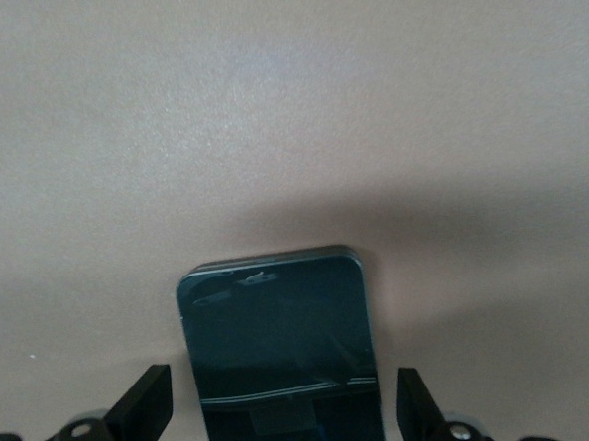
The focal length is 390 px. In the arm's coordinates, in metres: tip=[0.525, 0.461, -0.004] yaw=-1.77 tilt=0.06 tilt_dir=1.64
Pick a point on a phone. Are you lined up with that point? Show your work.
Phone: pixel (278, 335)
Spot straight below the gripper: (287, 376)
Offset right in the image ≈ -0.002 m
Offset up in the image ≈ 0.023 m
Image right, in the arm's axes = (cos(yaw), sin(yaw)) = (cos(-1.77), sin(-1.77)) = (-0.198, -0.980)
Image up, in the arm's axes = (-sin(yaw), cos(yaw)) = (0.980, -0.198)
Move = offset right * image right + offset up * image up = -0.002 * (-0.198, -0.980) + 0.023 * (0.980, -0.198) = (0.023, -0.003) m
New position = tip + move = (0.525, 0.461) + (0.023, -0.003) = (0.548, 0.458) m
Length of the move = sqrt(0.023^2 + (-0.003)^2) = 0.023 m
Lined up (within 0.02 m)? 0.023 >= 0.02, so no
